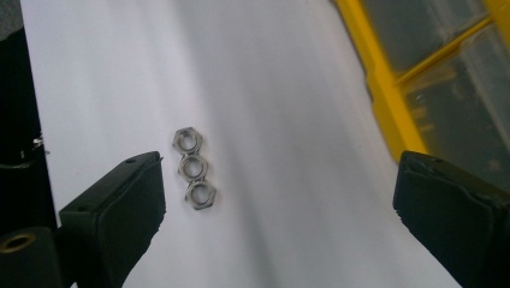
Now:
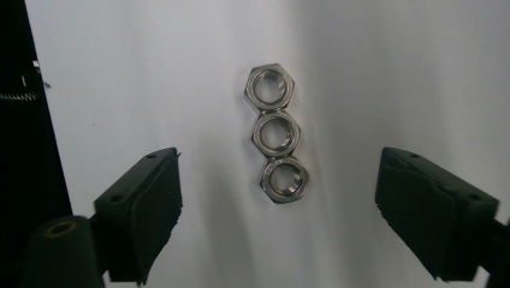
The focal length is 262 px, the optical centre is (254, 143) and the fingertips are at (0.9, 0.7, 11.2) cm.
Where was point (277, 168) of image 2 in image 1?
[195, 187]
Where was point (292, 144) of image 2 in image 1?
[203, 173]
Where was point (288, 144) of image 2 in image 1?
[200, 173]
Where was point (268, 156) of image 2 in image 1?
[190, 181]
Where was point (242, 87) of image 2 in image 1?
[171, 141]
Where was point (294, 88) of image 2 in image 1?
[203, 140]
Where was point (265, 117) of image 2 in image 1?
[185, 158]
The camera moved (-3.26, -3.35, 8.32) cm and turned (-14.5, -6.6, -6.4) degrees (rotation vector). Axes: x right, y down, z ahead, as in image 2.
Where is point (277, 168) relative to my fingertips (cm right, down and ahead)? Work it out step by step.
In image 1: (195, 187)
Lens distortion: small
With the camera's turn undone = (195, 187) rotated by (14.5, 6.6, 6.4) degrees = (226, 115)
Parallax in y = 115 - 168 = -53 px
Pixels from centre = 115 - 143 = -28 px
Depth = (focal length * move down - pixels from centre * move ahead) / parallax = (262 * (-3.35) - (-28) * 8.32) / (-53) = (-877.7 - (-232.96)) / (-53) = -644.74 / (-53) = 12.2 cm
Right of the camera = (x - centre x) * depth / focal length = (277 - 254) * 12.2 / 262 = 1.1 cm
Down from the camera = (y - centre y) * depth / focal length = (168 - 143) * 12.2 / 262 = 1.2 cm
From the fingertips = (right, down, depth) - fingertips = (1.1, 1.2, 12.2) - (0.9, 0.7, 11.2) = (0.2, 0.5, 1.0) cm
Would the fingertips close on that exact spot? maybe
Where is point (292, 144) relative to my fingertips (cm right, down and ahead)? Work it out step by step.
In image 1: (203, 173)
Lens distortion: small
With the camera's turn undone = (203, 173) rotated by (14.5, 6.6, 6.4) degrees = (234, 102)
Parallax in x = 234 - 292 = -58 px
Pixels from centre = 234 - 254 = -20 px
Depth = (focal length * move right - pixels from centre * move ahead) / parallax = (262 * (-3.26) - (-20) * 8.32) / (-58) = (-854.12 - (-166.4)) / (-58) = -687.72 / (-58) = 11.9 cm
Right of the camera = (x - centre x) * depth / focal length = (292 - 254) * 11.9 / 262 = 1.7 cm
Down from the camera = (y - centre y) * depth / focal length = (144 - 143) * 11.9 / 262 = 0.0 cm
From the fingertips = (right, down, depth) - fingertips = (1.7, 0.0, 11.9) - (0.9, 0.7, 11.2) = (0.8, -0.7, 0.7) cm
Would the fingertips close on that exact spot? maybe
